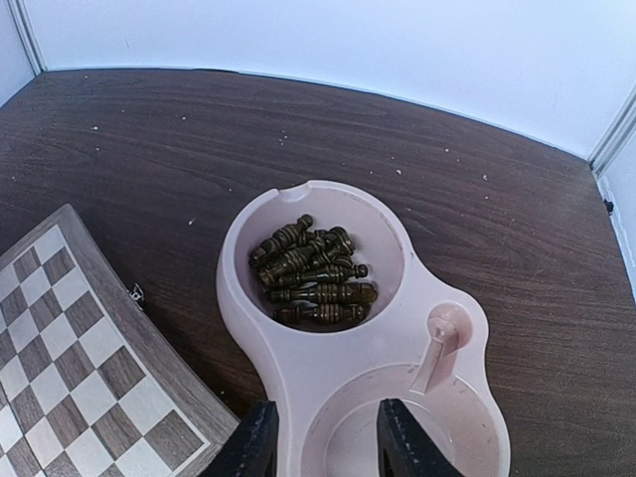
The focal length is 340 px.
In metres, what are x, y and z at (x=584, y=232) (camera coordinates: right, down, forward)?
(0.336, -0.005, 0.342)

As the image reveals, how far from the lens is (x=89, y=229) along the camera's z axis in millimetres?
289

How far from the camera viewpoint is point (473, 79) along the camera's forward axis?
430 millimetres

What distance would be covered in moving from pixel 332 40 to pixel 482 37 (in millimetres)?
217

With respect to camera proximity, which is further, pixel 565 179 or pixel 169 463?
pixel 565 179

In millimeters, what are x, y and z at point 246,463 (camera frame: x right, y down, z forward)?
(-17, 50, 62)

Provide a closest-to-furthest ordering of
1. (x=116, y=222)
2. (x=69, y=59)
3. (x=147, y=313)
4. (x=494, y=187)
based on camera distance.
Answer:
(x=147, y=313) → (x=116, y=222) → (x=494, y=187) → (x=69, y=59)

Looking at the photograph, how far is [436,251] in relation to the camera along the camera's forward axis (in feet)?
1.002

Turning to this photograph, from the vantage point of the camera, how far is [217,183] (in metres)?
0.335

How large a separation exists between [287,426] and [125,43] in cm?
66.4

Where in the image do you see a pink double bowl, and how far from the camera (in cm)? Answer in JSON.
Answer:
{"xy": [402, 333], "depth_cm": 20.3}

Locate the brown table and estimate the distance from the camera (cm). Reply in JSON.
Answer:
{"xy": [199, 149], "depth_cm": 36.4}

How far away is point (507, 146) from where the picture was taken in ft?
1.394

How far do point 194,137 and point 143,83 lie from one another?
0.200 metres

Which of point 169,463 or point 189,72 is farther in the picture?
point 189,72

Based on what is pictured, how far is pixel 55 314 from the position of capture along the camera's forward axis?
20.9 centimetres

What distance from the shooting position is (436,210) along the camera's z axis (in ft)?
1.103

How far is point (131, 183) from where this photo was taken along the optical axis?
0.328 m

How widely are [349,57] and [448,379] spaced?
17.48 inches
